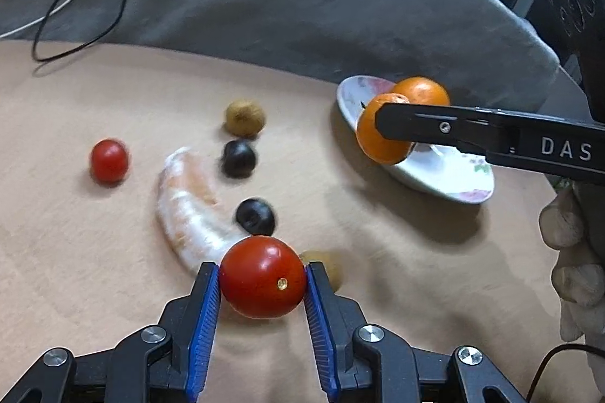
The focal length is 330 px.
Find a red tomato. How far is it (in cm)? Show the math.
Pixel: (261, 279)
Edge pixels: (236, 243), (288, 312)
Apparent size = sqrt((288 - 236)**2 + (312 - 243)**2) = 86 px
Actual size ~ 2.9 cm
Distance = focal length * actual size / apparent size = 330 * 2.9 / 86 = 11.1 cm
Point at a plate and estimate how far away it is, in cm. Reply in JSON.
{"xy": [450, 174], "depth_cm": 29.4}
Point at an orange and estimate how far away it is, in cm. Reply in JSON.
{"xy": [381, 150], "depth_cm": 17.4}
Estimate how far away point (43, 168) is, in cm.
17.0
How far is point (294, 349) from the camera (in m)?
0.147
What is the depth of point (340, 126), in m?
0.299
